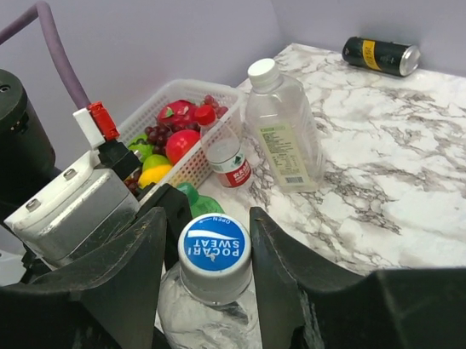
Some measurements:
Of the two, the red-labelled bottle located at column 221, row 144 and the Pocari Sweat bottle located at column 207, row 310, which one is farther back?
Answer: the red-labelled bottle
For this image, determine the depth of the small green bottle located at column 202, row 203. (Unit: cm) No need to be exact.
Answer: 46 centimetres
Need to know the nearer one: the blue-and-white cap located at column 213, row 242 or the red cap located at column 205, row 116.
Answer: the blue-and-white cap
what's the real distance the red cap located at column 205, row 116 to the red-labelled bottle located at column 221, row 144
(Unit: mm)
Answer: 57 millimetres
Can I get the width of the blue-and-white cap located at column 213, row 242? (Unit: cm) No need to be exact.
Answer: 3 centimetres
